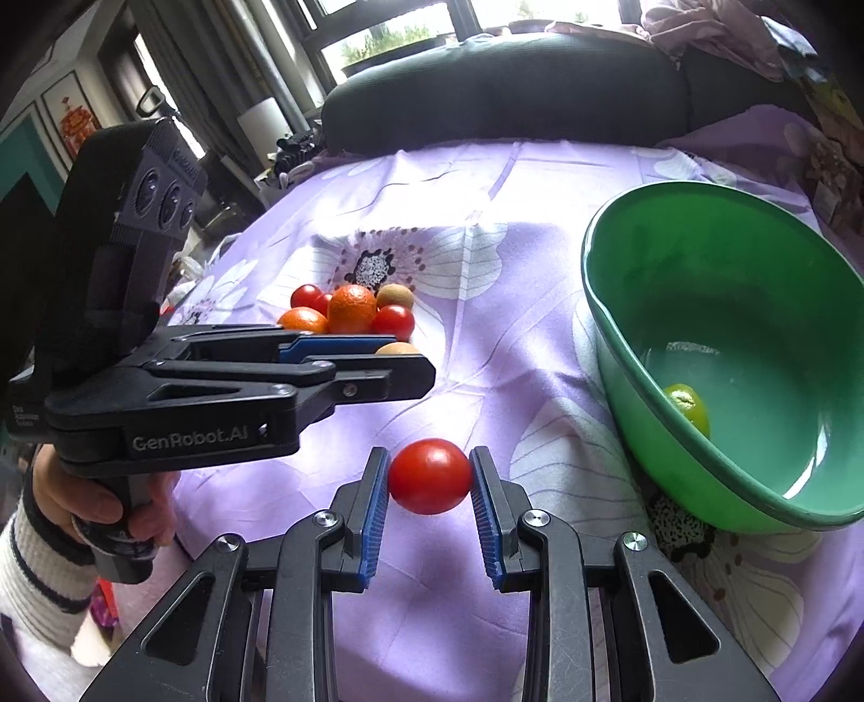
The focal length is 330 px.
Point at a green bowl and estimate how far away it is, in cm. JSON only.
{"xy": [709, 288], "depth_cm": 16.5}
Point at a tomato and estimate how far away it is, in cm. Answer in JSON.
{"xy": [430, 478], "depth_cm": 10.1}
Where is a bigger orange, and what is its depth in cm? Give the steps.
Position in the image: (352, 310)
Endpoints: (328, 309), (377, 309)
Size in pixels = 377 − 328 = 49 px
Actual size ≈ 3.5 cm
Distance = focal length × actual size ÷ size in pixels = 330 × 3.5 ÷ 49 = 23.6 cm
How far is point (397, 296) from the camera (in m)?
0.238
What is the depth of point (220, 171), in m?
1.009
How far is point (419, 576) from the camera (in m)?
0.119
